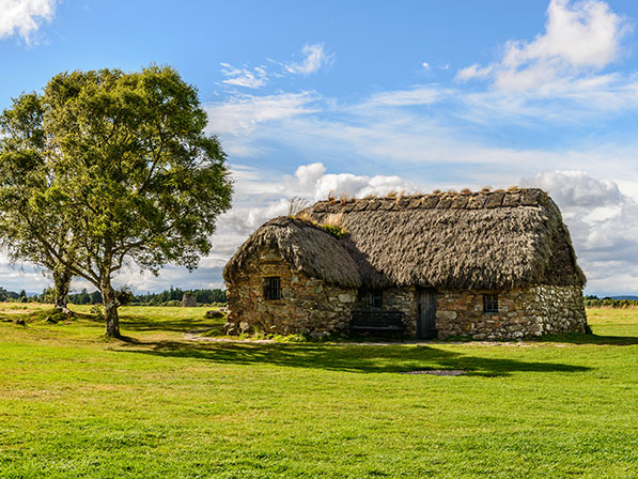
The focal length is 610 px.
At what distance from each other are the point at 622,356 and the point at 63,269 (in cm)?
2249

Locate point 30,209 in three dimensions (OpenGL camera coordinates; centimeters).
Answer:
(-1220, 129, -2568)

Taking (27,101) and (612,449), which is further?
(27,101)

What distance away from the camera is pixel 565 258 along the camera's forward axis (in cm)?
2847

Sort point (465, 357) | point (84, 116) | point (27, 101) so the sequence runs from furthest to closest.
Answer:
point (27, 101)
point (84, 116)
point (465, 357)

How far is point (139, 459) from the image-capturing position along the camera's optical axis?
7654 mm

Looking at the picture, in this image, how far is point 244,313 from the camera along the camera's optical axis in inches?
1058

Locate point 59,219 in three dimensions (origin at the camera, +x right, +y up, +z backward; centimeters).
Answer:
(-1069, 81, -2504)

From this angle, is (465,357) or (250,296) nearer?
(465,357)

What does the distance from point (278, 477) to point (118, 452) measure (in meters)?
2.21

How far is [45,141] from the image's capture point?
3593 centimetres

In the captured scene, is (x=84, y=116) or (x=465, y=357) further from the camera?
(x=84, y=116)

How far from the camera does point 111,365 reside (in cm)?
1645

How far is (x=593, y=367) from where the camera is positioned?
1672 centimetres

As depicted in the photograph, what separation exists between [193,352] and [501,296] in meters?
12.7

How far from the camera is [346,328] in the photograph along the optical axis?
26646mm

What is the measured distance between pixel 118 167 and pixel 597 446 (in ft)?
67.9

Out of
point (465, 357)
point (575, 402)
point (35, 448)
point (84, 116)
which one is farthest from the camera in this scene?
point (84, 116)

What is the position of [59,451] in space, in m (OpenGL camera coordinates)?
(-3.33, -2.72, -7.80)

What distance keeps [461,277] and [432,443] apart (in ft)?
58.1

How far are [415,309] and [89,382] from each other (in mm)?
16753

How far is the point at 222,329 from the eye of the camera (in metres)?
28.6

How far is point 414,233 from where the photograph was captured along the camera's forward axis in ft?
94.0
